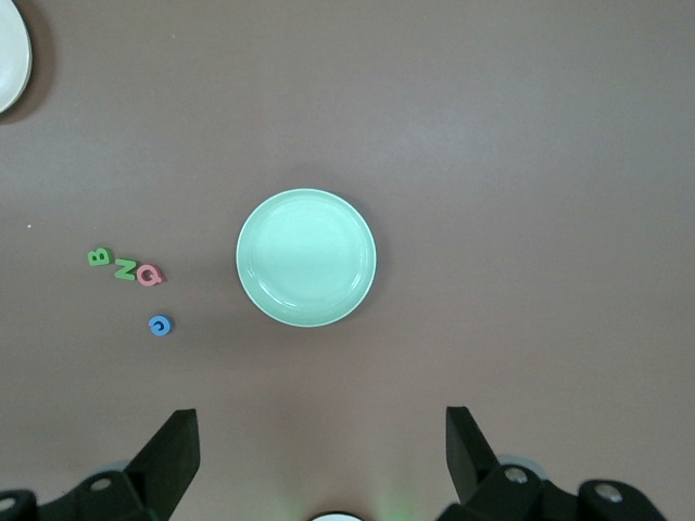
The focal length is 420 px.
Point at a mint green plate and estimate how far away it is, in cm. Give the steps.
Pixel: (305, 246)
Endpoints: (237, 257), (376, 257)
Apparent span = 376 - 237 = 139 px
Real span ~ 19.7 cm
Distance = focal length * real span / apparent span = 420 * 19.7 / 139 = 59.5 cm
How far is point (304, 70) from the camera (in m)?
0.57
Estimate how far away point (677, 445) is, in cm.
64.8
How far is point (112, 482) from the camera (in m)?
0.10
